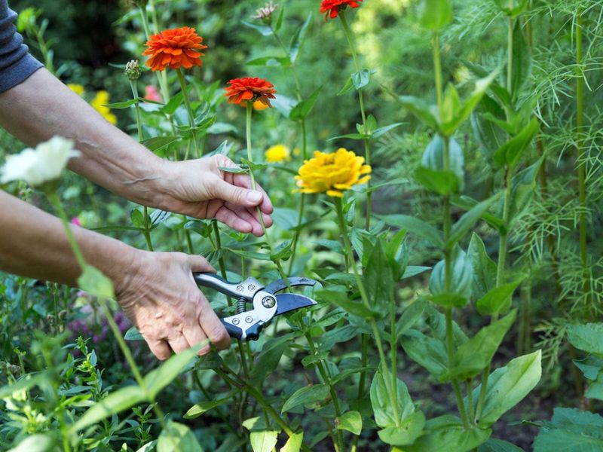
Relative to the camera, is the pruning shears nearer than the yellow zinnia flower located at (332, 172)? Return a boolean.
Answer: false
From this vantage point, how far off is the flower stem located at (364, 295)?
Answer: about 1.14 metres
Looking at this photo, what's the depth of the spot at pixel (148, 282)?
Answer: about 1.20 metres
